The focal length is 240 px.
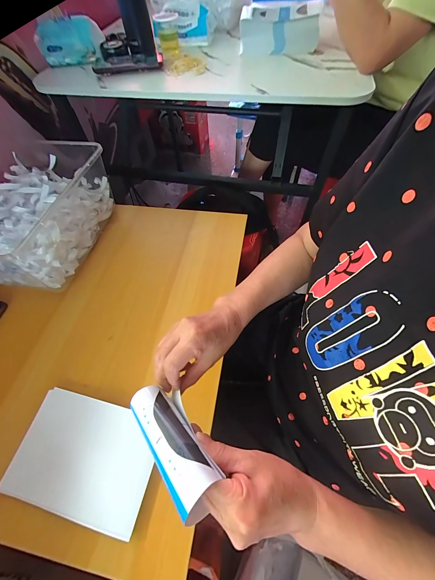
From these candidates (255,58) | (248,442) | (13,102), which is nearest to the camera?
(248,442)

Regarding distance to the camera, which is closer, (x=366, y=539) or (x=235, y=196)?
(x=366, y=539)

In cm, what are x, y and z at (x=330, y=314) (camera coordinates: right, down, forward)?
(11.5, 2.5, 24.1)

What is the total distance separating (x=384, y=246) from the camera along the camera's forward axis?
200 mm

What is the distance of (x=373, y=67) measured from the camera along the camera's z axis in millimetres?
512

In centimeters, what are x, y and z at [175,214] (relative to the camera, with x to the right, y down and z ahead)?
(-9.9, -18.1, 56.7)

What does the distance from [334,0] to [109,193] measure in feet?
2.008

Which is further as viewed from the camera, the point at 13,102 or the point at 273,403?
the point at 13,102

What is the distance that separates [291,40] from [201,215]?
54.7 cm

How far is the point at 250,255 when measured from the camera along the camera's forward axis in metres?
0.682

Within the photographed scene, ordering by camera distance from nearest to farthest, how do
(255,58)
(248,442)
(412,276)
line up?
1. (412,276)
2. (248,442)
3. (255,58)

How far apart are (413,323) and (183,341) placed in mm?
205

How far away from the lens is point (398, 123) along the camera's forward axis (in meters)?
0.195

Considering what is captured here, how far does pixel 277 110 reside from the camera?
24.18 inches

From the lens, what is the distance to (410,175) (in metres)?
0.184

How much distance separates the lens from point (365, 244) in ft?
0.719

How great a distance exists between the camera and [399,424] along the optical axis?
0.587ft

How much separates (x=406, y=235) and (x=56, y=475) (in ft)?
1.499

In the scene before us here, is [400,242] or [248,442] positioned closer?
[400,242]

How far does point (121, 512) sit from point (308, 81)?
33.74 inches

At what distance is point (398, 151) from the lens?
0.192 m

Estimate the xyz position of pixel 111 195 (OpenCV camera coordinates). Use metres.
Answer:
(-0.242, -0.217, 0.542)

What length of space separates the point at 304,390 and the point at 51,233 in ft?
1.571
